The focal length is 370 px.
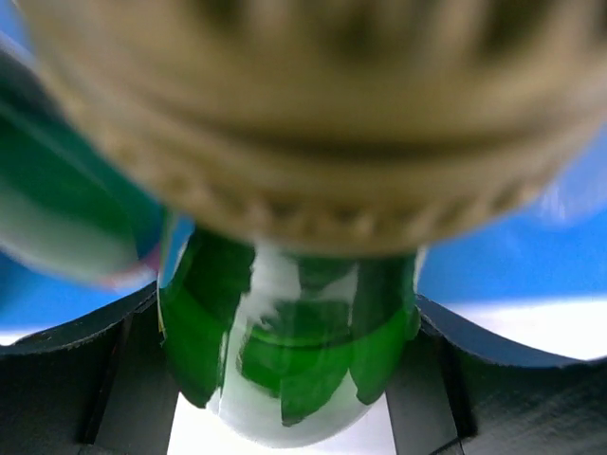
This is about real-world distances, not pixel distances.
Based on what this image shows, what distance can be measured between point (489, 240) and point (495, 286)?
1.15 inches

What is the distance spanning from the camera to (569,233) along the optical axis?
0.765 ft

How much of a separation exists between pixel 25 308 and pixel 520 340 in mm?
282

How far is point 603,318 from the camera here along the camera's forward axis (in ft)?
0.733

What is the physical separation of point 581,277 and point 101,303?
28.3 cm

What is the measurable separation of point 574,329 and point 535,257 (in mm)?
48

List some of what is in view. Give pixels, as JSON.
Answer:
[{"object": "gold-capped bottle", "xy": [294, 351]}]

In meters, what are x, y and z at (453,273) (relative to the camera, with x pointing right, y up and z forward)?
(0.091, -0.026, 0.221)

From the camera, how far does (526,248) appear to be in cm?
22.9

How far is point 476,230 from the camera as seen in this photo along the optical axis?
231 mm

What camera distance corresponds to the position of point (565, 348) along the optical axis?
8.51 inches

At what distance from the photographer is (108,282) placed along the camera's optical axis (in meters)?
0.184

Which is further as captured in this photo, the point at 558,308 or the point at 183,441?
the point at 558,308

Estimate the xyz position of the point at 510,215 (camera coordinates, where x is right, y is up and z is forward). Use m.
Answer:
(0.134, 0.009, 0.237)

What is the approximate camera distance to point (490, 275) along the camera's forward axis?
22.2 centimetres

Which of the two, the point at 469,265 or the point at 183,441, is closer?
the point at 183,441

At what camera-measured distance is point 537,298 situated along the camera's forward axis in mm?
222
